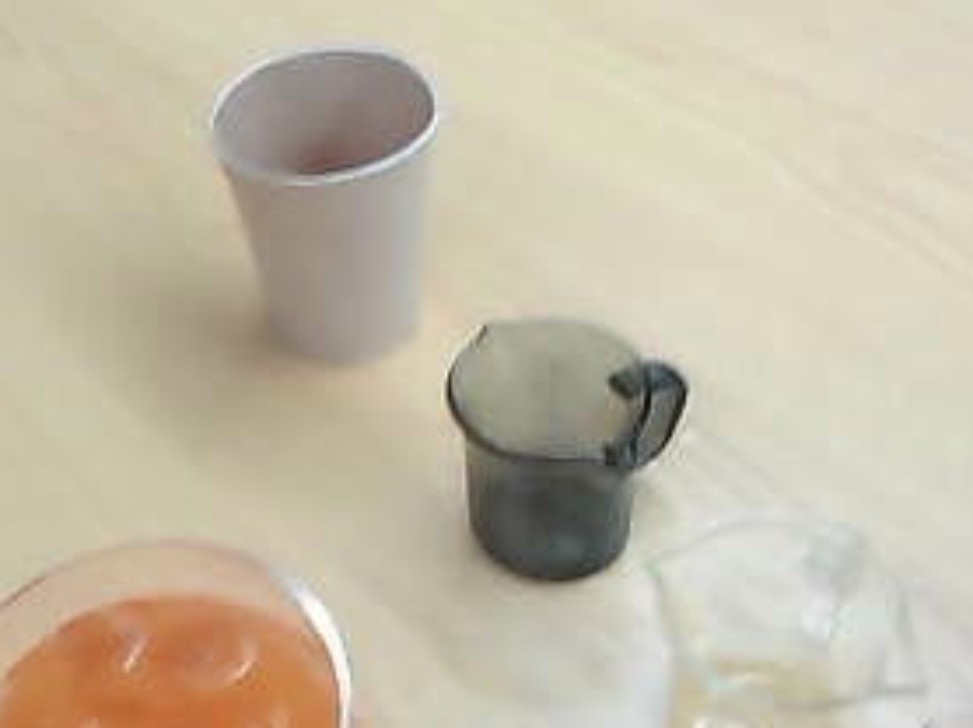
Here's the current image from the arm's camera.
Question: Am I right that the off-white tapered paper cup is wider than 0.029 m? True or false?
Answer: True

Question: Depth to the off-white tapered paper cup, please. Report lengths in meters. Roughly is fine.
Answer: Roughly 0.56 m.

